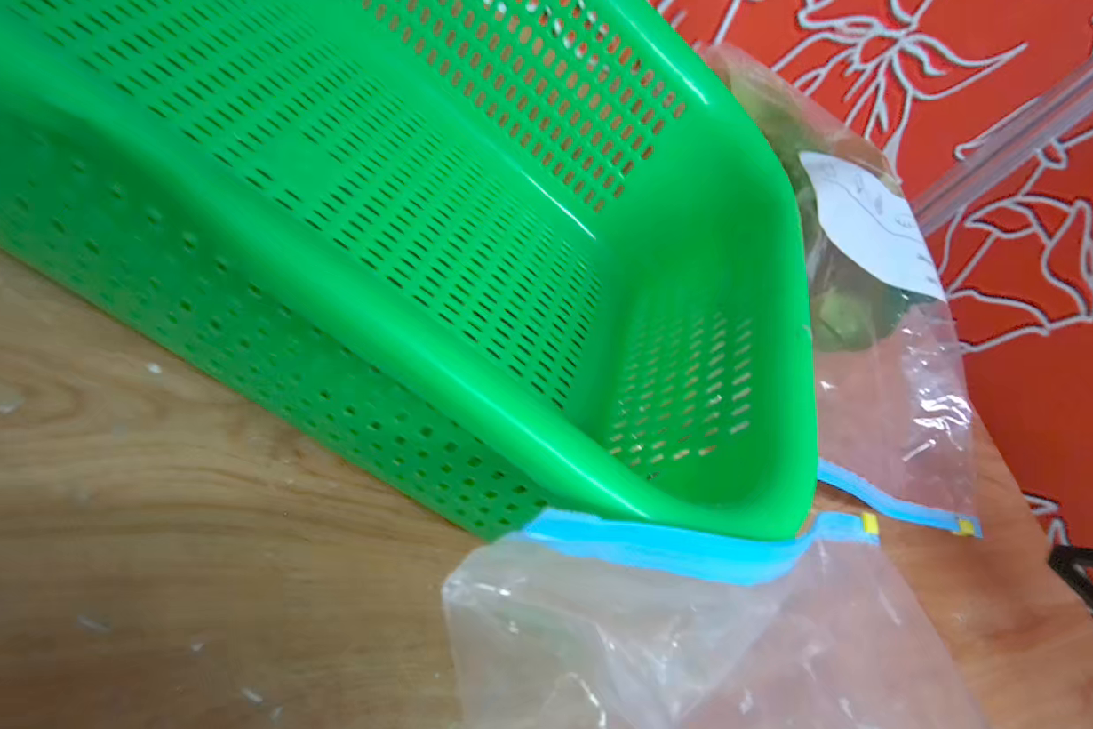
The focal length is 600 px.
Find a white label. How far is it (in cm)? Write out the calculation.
Position in the image: (866, 220)
Edges: (805, 169), (940, 282)
Size in pixels = sqrt((940 - 805)**2 + (282 - 169)**2) = 176 px
Physical size ~ 11.7 cm
Distance = focal length * physical size / size in pixels = 600 * 11.7 / 176 = 39.9 cm
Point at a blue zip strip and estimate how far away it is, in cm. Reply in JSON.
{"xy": [908, 512], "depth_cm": 41.0}
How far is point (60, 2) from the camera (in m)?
0.209
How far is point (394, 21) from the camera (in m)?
0.293
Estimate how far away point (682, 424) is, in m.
0.222
